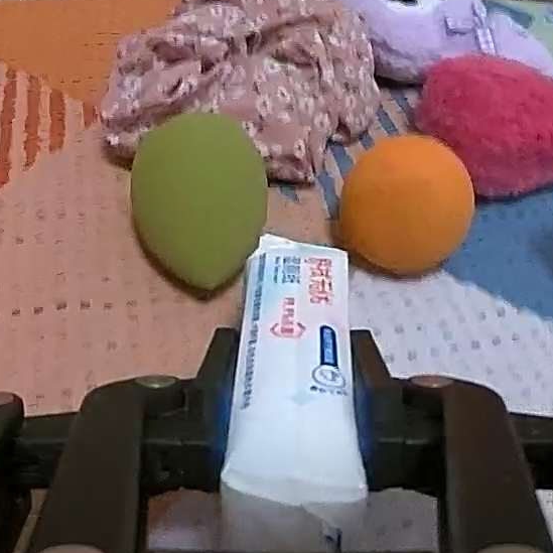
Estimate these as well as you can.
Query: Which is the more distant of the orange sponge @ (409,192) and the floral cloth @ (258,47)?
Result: The floral cloth, it's more distant.
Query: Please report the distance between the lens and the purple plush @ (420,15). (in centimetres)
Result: About 30.9 cm from the camera.
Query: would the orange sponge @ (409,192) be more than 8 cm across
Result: no
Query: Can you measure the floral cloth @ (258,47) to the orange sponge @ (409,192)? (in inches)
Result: That's roughly 3.5 in.
